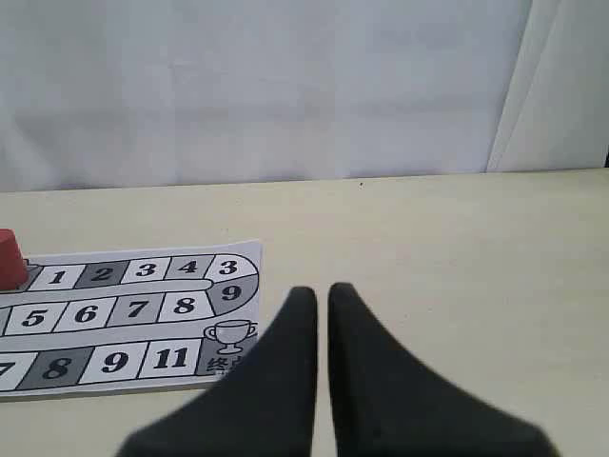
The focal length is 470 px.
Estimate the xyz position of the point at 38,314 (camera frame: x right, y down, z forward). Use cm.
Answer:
(-25.6, 10.1, 45.8)

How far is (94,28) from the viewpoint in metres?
0.590

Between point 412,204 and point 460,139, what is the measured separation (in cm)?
13.8

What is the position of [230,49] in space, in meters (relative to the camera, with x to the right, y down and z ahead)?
(-0.095, -0.209, 0.612)

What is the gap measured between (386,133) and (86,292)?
44.4cm

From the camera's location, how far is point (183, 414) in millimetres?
63

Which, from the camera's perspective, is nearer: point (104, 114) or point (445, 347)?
point (445, 347)

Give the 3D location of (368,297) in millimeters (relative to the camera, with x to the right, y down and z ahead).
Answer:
(65, 87, 467)

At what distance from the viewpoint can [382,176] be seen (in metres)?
0.723

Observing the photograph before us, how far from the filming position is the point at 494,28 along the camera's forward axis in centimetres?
61.6

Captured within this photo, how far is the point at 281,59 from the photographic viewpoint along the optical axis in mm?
623

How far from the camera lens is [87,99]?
2.087 ft

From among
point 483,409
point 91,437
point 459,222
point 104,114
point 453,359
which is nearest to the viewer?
point 483,409

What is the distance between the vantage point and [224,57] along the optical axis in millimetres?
617

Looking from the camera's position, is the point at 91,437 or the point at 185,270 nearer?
the point at 91,437

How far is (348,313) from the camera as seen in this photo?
0.098m

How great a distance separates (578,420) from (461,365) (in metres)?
0.086

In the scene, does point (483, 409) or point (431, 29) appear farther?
point (431, 29)

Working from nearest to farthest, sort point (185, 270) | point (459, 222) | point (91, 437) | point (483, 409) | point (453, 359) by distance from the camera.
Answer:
point (483, 409) < point (91, 437) < point (453, 359) < point (185, 270) < point (459, 222)

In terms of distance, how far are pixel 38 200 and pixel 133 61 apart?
0.252 meters

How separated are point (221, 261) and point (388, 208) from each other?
0.241 metres

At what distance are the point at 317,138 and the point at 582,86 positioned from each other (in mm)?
375

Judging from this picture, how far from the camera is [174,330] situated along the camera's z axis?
1.421 feet
